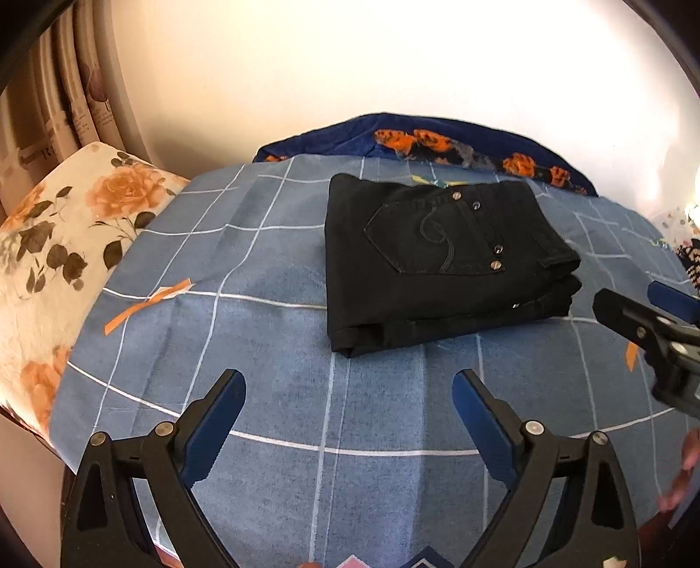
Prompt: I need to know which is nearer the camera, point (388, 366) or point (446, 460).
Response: Point (446, 460).

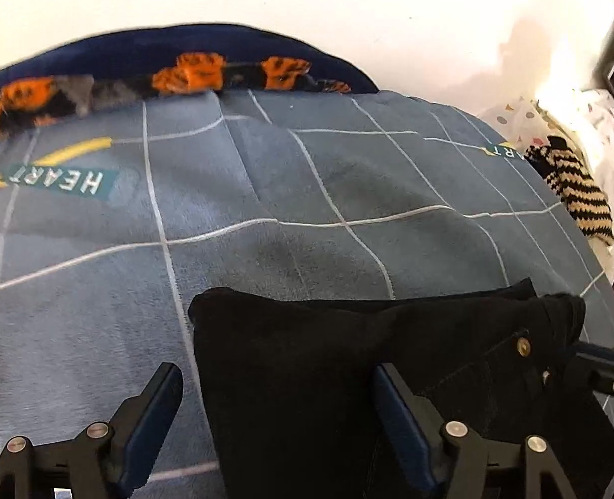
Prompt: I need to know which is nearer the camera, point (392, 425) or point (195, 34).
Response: Point (392, 425).

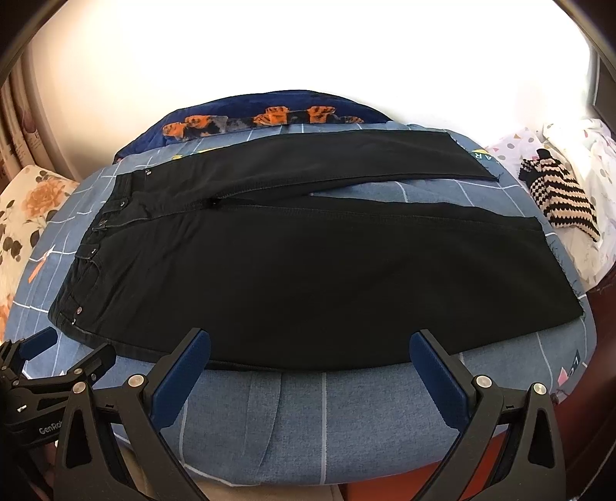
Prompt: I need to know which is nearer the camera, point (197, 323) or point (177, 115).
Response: Point (197, 323).

